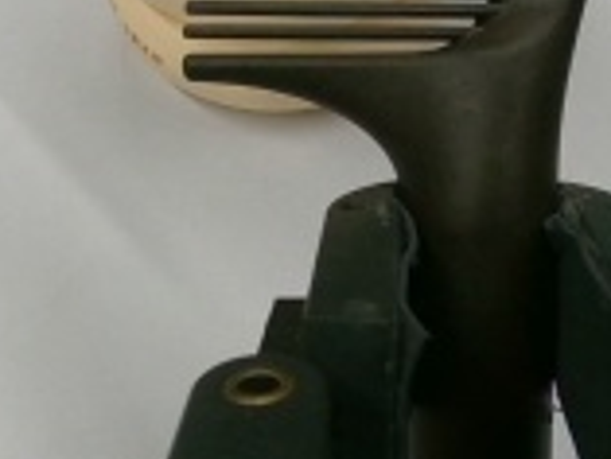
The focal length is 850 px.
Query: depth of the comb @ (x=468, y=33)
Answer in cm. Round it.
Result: 9
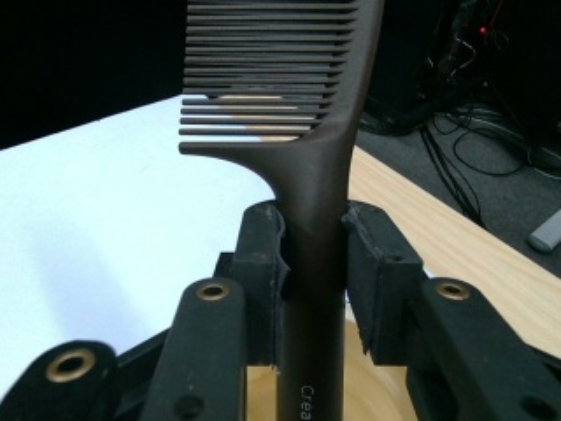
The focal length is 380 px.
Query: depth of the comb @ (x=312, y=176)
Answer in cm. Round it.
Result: 9
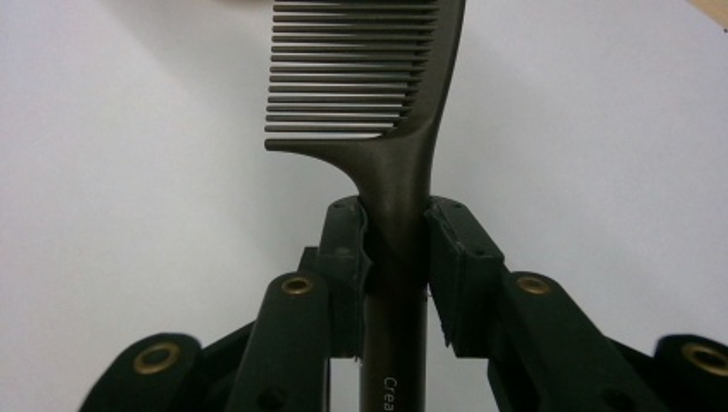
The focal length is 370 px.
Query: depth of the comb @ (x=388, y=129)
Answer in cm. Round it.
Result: 9
